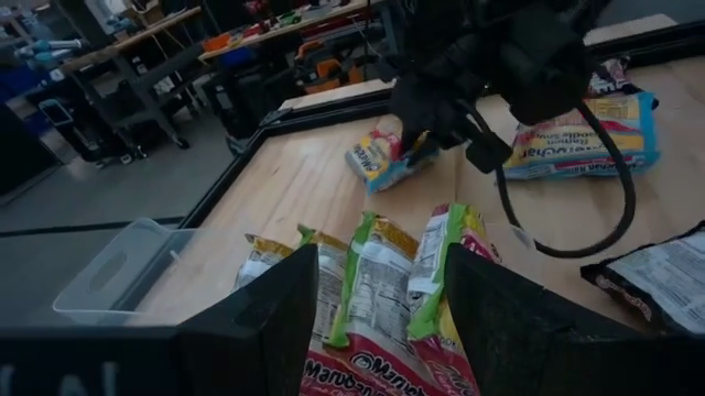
### From where this photo was taken, how far away is the spot at pixel 94,163?
a. 8.706 m b. 1.900 m c. 0.887 m d. 4.067 m
d. 4.067 m

### How much extra distance from the camera does the spot at pixel 557,136 have compared with the spot at pixel 480,309?
a. 0.314 m b. 0.948 m c. 0.181 m d. 0.546 m
a. 0.314 m

### How much greater is the camera distance to the spot at pixel 110,155 than to the spot at pixel 101,287?
a. 3.581 m b. 5.105 m
a. 3.581 m

